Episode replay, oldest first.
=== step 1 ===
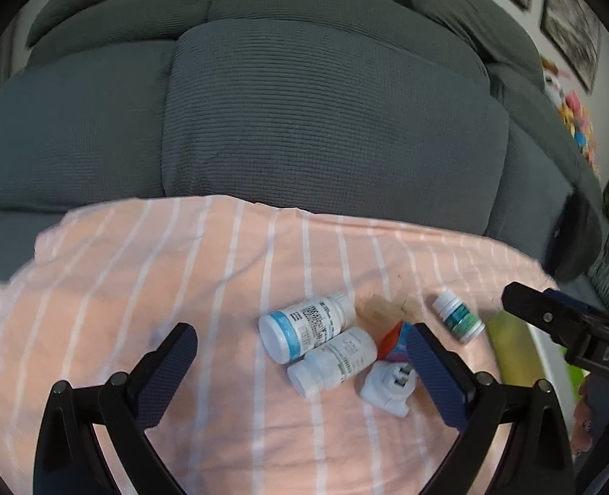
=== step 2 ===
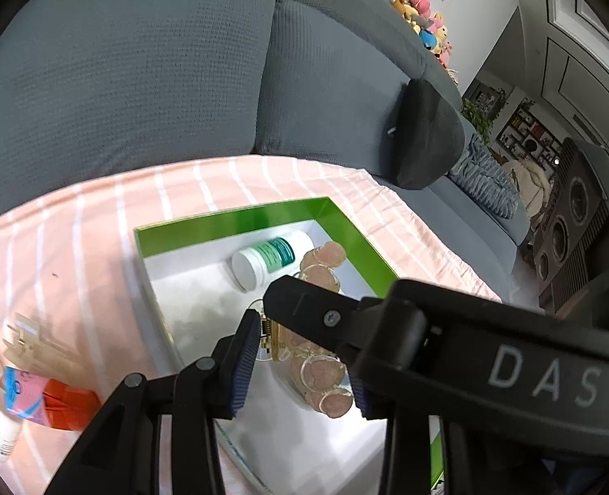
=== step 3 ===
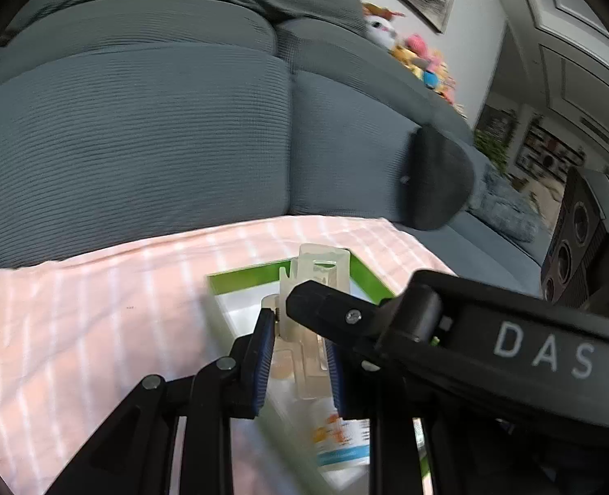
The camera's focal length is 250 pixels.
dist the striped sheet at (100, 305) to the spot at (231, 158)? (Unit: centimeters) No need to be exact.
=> 28 cm
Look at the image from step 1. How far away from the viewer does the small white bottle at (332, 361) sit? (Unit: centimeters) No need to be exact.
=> 20 cm
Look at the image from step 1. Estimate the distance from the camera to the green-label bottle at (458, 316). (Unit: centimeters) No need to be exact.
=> 28 cm
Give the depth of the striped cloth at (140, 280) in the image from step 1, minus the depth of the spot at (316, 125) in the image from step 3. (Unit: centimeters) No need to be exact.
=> -22 cm
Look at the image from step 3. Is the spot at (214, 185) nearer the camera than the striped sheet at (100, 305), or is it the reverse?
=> the striped sheet at (100, 305)
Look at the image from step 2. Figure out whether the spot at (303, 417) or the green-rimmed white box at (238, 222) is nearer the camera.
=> the spot at (303, 417)
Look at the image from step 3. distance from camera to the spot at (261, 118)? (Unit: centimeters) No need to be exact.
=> 37 cm
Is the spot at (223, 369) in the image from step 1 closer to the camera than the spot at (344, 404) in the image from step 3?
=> no
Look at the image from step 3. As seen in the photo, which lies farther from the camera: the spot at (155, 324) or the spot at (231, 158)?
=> the spot at (231, 158)
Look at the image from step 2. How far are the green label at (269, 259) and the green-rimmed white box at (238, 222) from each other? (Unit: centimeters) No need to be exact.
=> 4 cm
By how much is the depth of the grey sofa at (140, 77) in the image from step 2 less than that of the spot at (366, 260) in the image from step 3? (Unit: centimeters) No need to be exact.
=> 27 cm
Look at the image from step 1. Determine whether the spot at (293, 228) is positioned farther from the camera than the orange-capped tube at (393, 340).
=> yes
